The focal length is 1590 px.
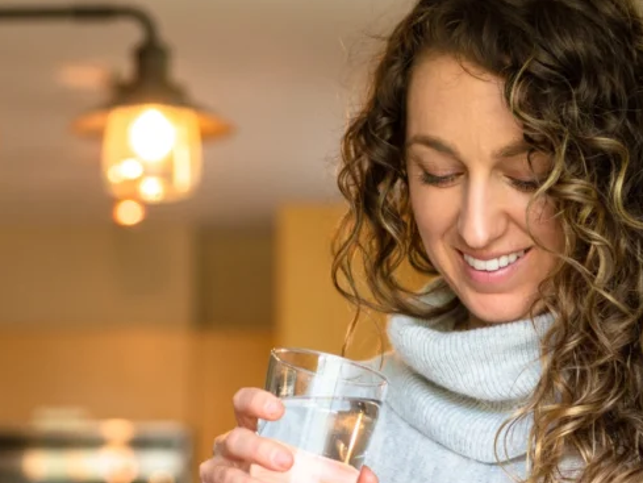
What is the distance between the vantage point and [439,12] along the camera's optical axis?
4.12ft

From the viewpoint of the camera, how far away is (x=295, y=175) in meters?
5.74

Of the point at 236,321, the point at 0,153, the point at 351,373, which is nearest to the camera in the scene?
the point at 351,373

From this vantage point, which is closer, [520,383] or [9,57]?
[520,383]

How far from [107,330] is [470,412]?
5.14 m

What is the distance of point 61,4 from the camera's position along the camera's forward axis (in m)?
3.97

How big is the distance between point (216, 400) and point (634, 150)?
5.11 meters

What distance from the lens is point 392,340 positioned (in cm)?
131

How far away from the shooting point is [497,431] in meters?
1.22

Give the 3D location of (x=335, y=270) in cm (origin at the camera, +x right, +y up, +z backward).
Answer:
(1, -2, -136)

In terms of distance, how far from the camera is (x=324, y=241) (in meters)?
4.63

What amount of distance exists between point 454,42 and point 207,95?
360 cm

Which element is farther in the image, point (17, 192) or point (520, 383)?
point (17, 192)

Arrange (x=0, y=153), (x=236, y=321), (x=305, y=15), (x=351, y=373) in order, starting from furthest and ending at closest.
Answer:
(x=236, y=321), (x=0, y=153), (x=305, y=15), (x=351, y=373)

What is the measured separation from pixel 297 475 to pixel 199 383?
526cm

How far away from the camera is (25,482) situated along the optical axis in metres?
6.02

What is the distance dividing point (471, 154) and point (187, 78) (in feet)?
11.5

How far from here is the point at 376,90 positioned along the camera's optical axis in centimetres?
135

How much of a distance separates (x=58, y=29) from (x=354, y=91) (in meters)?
2.76

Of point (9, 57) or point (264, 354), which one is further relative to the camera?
point (264, 354)

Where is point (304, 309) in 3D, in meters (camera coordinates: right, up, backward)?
(-0.05, -0.20, -4.60)

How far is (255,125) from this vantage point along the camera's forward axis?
5.06m

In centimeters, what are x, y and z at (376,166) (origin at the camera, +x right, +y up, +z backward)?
(5, 6, -137)
